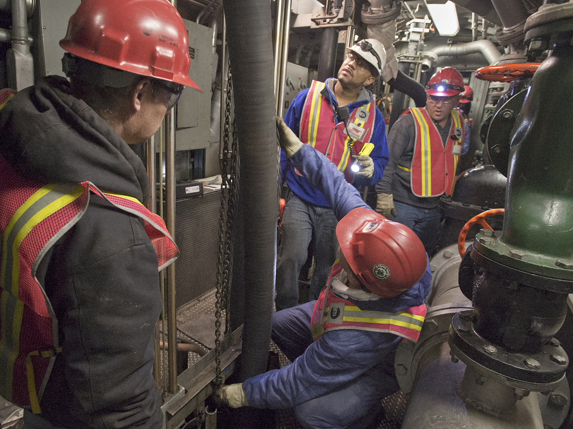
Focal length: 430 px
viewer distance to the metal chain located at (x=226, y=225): 1.48 m
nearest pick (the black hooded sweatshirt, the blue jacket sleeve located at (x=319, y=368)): the black hooded sweatshirt
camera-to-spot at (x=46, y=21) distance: 1.50 m
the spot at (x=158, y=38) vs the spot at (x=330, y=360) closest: the spot at (x=158, y=38)
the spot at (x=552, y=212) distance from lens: 0.85 m
